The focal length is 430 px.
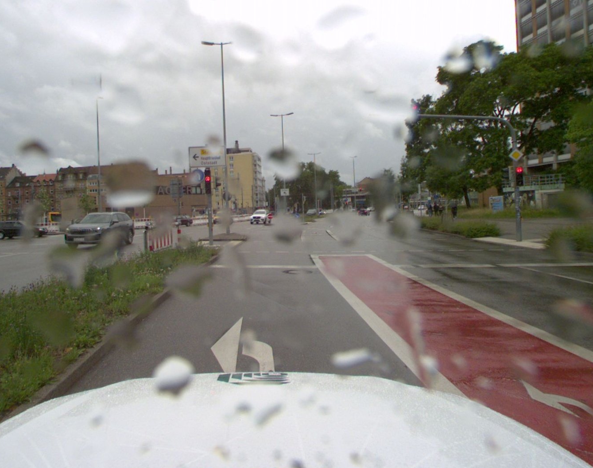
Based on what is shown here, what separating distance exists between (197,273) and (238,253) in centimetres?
541

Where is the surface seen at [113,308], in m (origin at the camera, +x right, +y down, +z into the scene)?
(-2.65, 1.06, 5.95)

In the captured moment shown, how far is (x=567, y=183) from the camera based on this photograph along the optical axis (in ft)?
153

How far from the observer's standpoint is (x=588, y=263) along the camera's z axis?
46.9 feet

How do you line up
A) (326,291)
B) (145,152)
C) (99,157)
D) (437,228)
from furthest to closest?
(99,157) > (437,228) > (145,152) > (326,291)

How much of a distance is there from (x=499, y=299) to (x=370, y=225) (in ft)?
105

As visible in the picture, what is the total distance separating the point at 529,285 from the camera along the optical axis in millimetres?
8924

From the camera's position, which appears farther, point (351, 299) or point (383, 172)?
point (383, 172)

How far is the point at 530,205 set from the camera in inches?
1564

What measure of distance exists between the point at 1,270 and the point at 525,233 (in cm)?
2242

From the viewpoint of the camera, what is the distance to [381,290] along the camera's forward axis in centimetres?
841

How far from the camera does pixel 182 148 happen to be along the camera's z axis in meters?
18.7

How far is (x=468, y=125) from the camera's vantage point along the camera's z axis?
50472 millimetres

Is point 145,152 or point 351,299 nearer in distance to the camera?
point 351,299

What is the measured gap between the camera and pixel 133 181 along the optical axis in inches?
2521

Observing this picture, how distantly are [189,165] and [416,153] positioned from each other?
1693 inches

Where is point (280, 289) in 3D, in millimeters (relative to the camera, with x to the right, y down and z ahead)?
(-348, 1039, 8345)

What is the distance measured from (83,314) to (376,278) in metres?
6.24

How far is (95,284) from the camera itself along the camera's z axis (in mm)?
7201

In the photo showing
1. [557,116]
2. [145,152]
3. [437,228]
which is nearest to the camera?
[145,152]

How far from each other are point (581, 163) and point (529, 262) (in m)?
11.7

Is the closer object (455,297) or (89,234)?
(455,297)

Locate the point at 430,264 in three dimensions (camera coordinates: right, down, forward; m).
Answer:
(3.52, 0.79, 12.20)
